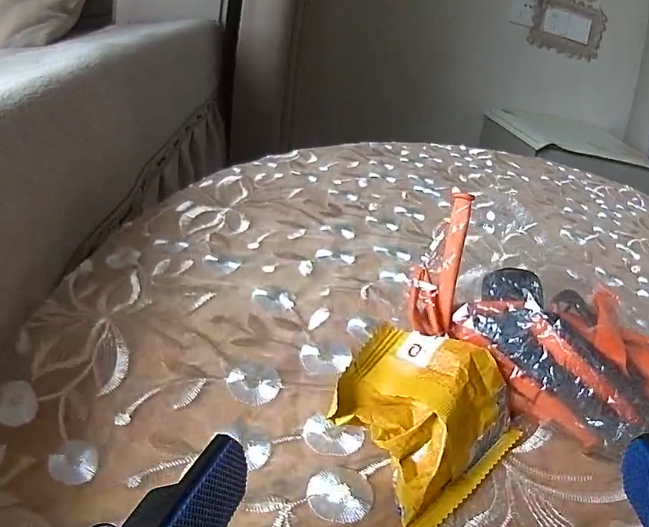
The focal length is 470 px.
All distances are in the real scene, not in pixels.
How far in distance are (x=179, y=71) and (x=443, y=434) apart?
59.3 centimetres

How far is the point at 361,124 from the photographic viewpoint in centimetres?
137.1

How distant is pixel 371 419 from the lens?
0.514 ft

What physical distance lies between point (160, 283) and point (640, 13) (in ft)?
5.411

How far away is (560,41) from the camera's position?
48.38 inches

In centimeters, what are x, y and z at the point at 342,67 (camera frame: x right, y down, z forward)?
(3.0, -56.9, 127.1)

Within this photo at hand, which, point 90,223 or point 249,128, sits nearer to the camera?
point 90,223

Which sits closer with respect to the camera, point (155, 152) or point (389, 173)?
point (389, 173)

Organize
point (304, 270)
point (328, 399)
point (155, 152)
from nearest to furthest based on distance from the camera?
point (328, 399)
point (304, 270)
point (155, 152)

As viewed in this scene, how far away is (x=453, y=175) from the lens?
45.6 centimetres

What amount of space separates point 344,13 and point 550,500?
4.286 ft

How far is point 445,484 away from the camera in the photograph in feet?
0.501

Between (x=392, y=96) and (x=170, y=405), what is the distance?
1294mm

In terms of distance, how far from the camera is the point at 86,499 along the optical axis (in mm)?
145

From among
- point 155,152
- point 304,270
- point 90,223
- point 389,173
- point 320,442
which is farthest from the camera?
point 155,152

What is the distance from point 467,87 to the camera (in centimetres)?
131.9

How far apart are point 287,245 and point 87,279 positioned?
0.133 m

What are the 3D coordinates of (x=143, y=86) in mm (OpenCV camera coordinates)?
(-200, -188, 445)

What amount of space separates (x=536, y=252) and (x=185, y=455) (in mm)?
282

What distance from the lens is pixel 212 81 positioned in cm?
76.7

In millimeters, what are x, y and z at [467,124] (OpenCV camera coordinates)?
(433, -452, 1383)

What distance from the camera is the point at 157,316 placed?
239 millimetres
